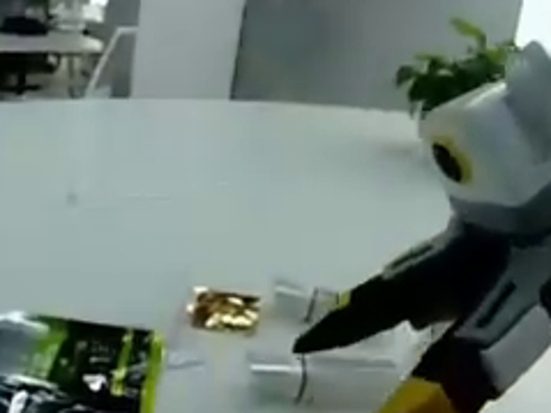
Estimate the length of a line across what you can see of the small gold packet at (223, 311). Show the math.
True size ~ 6.5 cm
Edges: (187, 306), (258, 316)
Size in pixels = sqrt((258 - 187)**2 + (316 - 306)**2) = 72 px
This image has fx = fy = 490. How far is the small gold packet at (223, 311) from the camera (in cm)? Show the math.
Depth = focal length * true size / size in pixels = 490 * 6.5 / 72 = 44.2 cm
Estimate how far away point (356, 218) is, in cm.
69.1
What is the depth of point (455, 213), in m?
0.248
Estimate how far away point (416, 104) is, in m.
1.131
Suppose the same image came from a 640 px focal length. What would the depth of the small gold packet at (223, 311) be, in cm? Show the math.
Depth = focal length * true size / size in pixels = 640 * 6.5 / 72 = 57.8 cm
